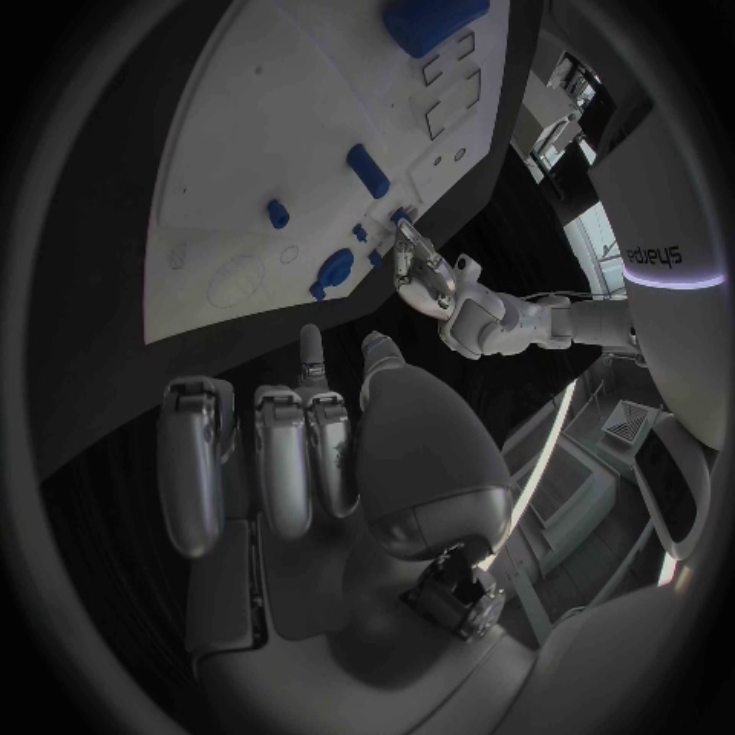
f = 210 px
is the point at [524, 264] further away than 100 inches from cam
no

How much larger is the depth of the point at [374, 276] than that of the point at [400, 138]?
The point at [374, 276] sits 12.8 inches further back.

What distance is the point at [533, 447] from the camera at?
Close to 79.6 inches.

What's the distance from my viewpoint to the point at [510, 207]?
The camera is 43.3 inches from the point at [510, 207].

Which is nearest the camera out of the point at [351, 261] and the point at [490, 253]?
The point at [351, 261] is closer.

